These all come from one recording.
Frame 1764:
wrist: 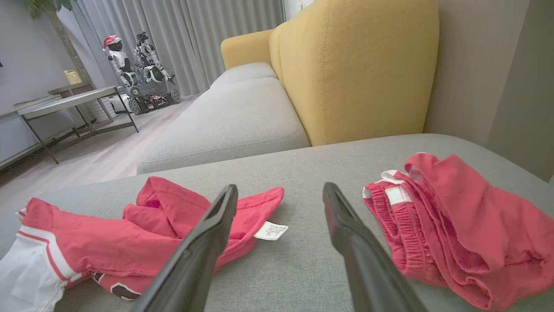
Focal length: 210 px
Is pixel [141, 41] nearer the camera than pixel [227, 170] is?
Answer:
no
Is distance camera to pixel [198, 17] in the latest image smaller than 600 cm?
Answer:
yes
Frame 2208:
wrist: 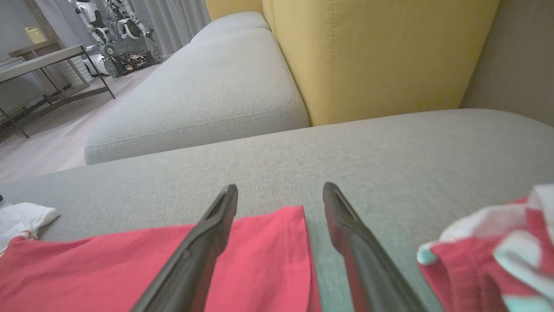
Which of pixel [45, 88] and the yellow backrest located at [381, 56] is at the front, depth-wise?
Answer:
The yellow backrest located at [381, 56], I think.
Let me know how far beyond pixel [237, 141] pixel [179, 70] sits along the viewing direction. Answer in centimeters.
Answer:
Estimated 38.4 cm.
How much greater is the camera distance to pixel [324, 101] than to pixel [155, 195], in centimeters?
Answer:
By about 19.3 cm.
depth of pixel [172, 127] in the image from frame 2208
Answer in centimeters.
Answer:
Pixel [172, 127] in the image from frame 2208 sits about 46.9 cm away.
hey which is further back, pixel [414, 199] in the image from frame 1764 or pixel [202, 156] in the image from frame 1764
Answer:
Pixel [202, 156] in the image from frame 1764 is further.
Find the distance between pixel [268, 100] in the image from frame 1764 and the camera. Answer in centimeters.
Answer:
91.1 cm from the camera.
